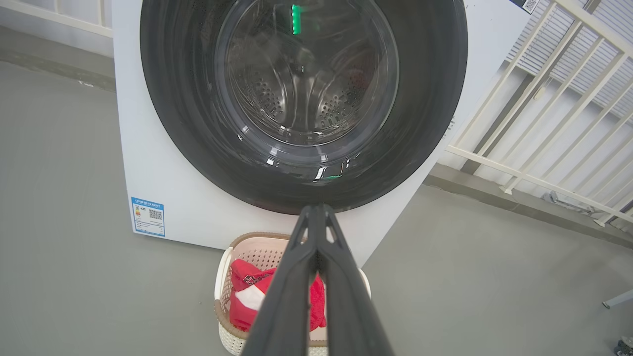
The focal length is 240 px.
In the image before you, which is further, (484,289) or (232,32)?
(484,289)

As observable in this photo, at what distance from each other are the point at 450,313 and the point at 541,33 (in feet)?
4.52

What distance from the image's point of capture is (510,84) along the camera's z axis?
126.5 cm

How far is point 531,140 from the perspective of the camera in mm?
1413

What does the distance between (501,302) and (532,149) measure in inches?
41.44

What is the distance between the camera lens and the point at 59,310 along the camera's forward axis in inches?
15.56

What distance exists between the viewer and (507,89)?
128.1 centimetres

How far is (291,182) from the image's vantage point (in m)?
0.49

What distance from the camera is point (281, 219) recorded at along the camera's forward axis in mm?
576

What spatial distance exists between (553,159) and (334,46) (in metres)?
1.79

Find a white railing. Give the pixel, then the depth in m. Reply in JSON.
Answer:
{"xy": [544, 99], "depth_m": 1.272}

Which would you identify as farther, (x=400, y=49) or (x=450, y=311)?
(x=450, y=311)

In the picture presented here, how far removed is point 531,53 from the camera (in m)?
1.15

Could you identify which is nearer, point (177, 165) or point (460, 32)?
point (460, 32)

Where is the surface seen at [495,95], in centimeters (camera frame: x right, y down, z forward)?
(98.2, -53.1, 130.2)

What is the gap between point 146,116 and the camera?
41.3 centimetres

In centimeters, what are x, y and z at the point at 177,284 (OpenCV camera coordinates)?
(-30.6, 20.3, 51.7)

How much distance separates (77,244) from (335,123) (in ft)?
1.96
